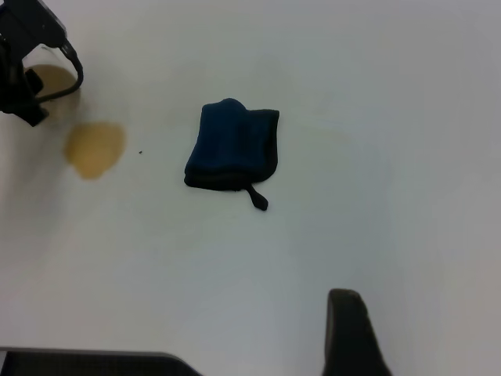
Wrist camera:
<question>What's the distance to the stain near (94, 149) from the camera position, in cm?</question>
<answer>~60.5 centimetres</answer>
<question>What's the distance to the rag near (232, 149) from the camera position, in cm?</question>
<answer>~56.4 centimetres</answer>
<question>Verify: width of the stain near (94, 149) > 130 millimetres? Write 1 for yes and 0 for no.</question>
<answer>0</answer>
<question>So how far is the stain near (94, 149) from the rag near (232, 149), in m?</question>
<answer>~0.180 metres</answer>
